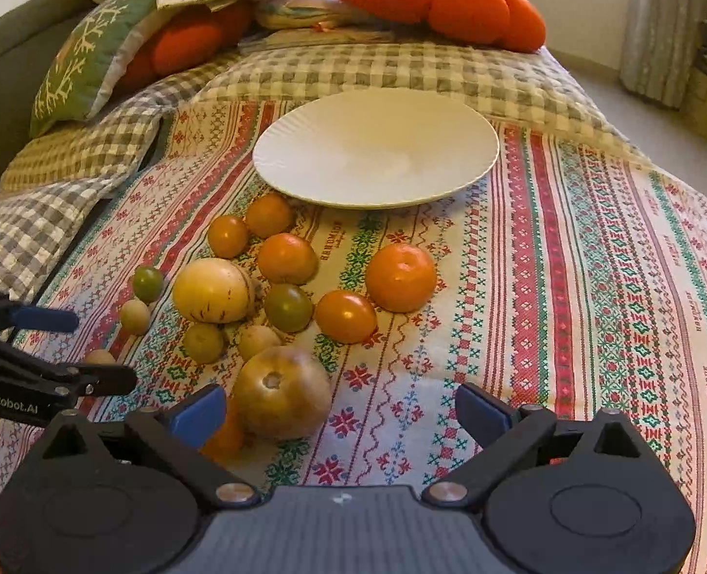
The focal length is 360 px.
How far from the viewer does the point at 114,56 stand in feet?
1.241

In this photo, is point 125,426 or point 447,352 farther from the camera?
point 447,352

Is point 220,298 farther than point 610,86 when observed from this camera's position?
No

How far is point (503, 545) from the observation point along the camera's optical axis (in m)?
0.039

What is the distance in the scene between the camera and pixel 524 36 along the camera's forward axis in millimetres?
390

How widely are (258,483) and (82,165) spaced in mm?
495

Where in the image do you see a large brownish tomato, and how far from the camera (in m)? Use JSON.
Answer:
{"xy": [282, 392], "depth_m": 0.166}

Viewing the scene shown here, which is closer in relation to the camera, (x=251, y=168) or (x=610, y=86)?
(x=251, y=168)

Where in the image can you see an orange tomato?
[227,433]

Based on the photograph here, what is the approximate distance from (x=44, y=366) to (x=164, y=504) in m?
0.144

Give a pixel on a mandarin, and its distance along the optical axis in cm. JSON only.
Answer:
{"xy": [401, 278], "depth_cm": 21.1}

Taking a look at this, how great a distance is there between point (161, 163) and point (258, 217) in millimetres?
246

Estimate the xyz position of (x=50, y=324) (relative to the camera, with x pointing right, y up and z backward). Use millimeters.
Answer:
(-226, -25, -199)

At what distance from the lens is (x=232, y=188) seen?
34.7cm

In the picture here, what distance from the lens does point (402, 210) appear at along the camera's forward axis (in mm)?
287

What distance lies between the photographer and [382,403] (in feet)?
0.638

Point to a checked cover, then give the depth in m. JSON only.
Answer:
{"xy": [76, 157], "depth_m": 0.398}

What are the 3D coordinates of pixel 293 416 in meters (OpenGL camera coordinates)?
(-0.029, -0.062, -0.165)

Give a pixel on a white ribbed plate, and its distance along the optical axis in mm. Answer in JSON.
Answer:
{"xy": [465, 133], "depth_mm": 305}

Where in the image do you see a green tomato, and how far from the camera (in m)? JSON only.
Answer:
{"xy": [148, 282], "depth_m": 0.252}

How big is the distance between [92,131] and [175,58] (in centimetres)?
19.7

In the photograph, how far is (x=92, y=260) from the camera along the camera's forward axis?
310 millimetres

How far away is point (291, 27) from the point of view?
21.01 inches
